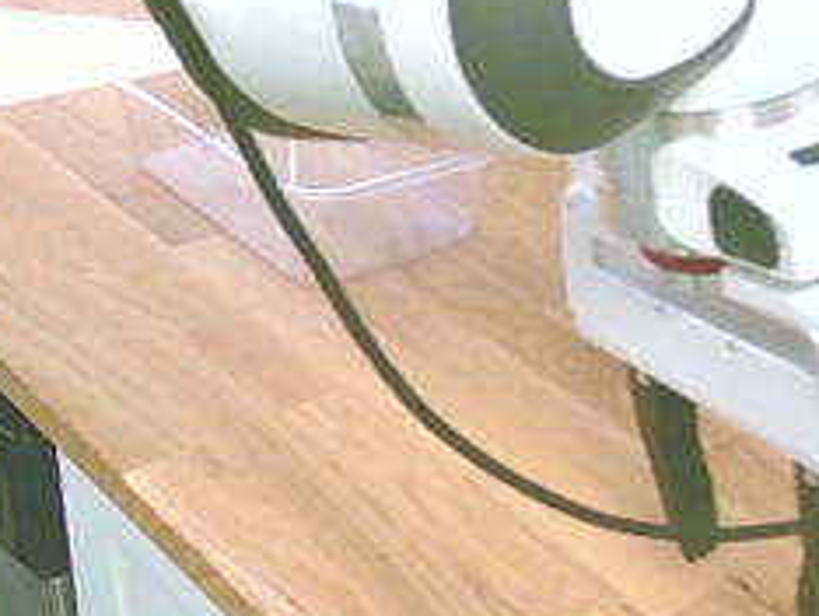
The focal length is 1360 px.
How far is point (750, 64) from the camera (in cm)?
42.0
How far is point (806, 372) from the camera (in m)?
0.45
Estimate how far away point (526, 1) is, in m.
0.34
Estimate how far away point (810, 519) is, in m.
0.49
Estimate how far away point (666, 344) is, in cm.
52.5
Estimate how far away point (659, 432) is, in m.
0.57
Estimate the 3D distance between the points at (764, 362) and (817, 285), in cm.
5.4
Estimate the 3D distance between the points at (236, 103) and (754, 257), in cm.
17.1
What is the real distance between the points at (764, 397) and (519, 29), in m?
0.18
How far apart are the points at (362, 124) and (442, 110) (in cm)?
4.2
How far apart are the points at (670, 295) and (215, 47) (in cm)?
19.0
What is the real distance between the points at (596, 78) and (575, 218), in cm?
20.3
